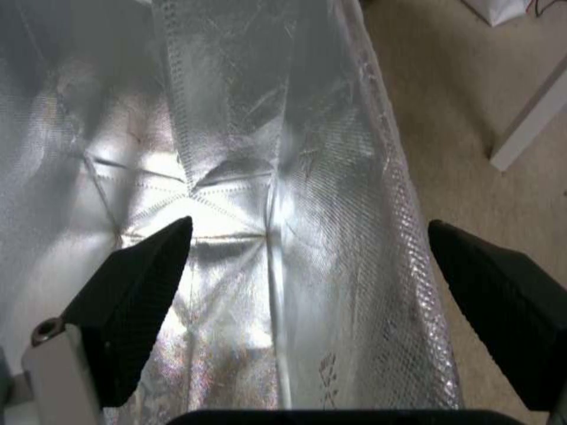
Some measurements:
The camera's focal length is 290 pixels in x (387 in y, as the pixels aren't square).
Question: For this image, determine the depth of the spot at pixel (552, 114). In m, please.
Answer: approximately 0.461 metres

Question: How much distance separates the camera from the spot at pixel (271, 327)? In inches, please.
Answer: approximately 14.2 inches

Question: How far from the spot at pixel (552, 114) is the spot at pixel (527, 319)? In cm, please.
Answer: approximately 55.6 centimetres

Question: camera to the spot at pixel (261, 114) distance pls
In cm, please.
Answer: approximately 26.5 centimetres

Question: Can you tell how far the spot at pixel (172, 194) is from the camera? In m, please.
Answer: approximately 0.345 metres

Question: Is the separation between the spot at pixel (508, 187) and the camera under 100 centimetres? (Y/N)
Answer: Y

